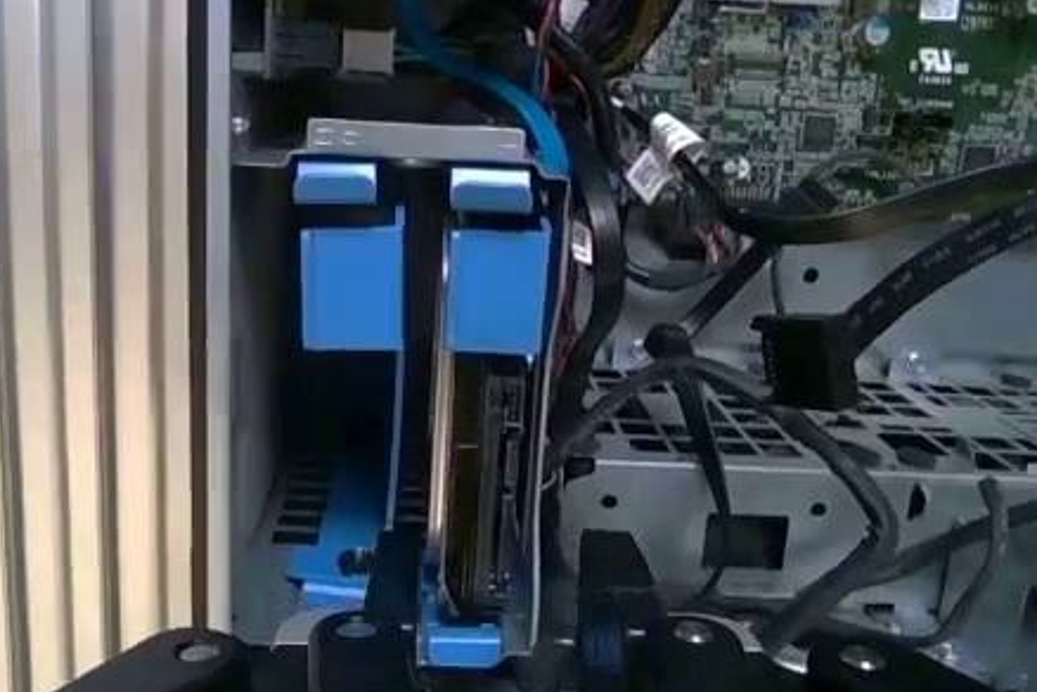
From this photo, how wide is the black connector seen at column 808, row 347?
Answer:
1.2 cm
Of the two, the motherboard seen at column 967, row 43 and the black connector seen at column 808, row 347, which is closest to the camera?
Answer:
the black connector
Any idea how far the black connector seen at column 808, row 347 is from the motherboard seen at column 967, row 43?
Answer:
23.6 cm
